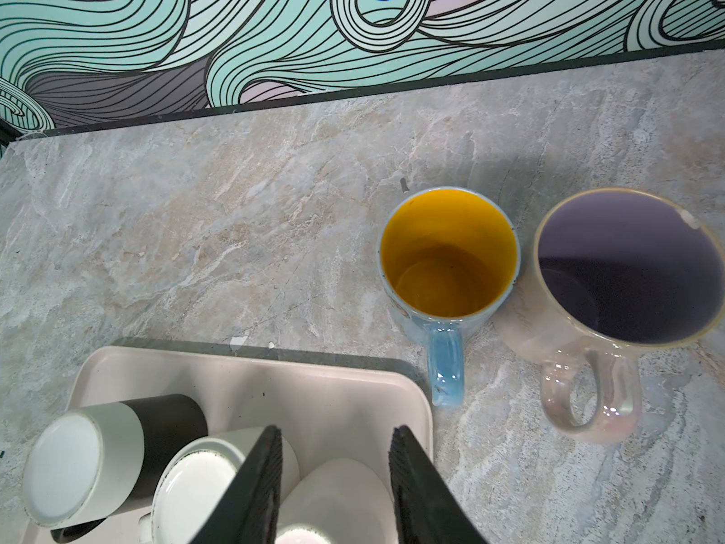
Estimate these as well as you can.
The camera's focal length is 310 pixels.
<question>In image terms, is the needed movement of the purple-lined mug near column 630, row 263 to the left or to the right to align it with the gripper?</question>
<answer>left</answer>
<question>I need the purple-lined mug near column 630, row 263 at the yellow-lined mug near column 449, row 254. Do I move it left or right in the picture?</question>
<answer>left</answer>
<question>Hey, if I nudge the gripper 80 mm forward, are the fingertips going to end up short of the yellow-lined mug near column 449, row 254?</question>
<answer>yes</answer>
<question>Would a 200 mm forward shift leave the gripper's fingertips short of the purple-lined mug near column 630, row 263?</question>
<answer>no</answer>
